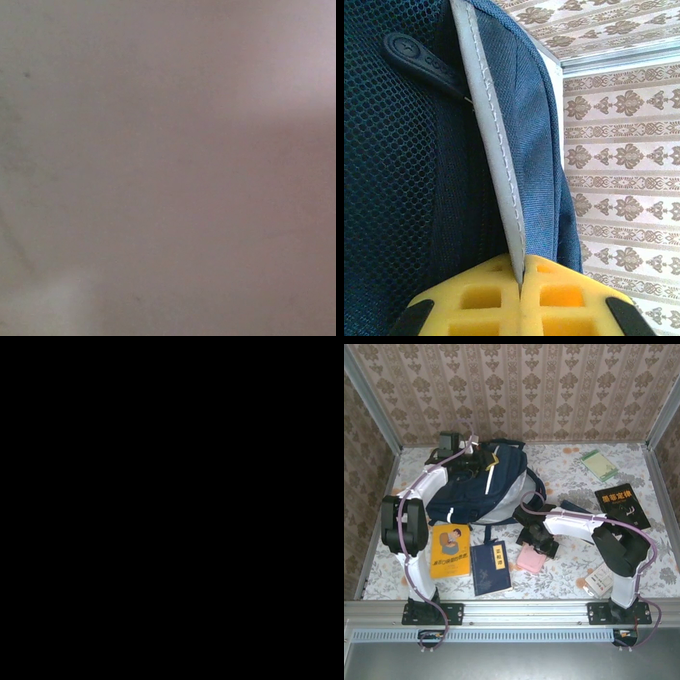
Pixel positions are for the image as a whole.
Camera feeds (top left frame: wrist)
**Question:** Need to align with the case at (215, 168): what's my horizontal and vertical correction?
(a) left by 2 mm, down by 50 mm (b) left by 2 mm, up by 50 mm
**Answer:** (b) left by 2 mm, up by 50 mm

